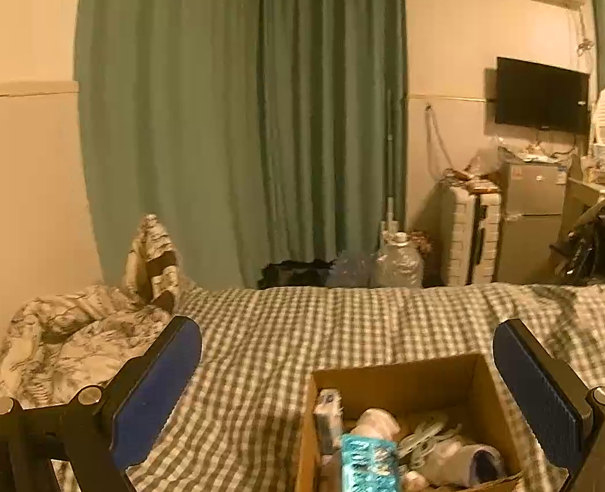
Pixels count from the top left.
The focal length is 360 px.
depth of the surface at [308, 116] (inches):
86
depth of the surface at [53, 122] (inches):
23
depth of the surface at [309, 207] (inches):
94
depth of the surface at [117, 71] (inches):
32
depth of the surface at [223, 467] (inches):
15
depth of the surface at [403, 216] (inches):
89
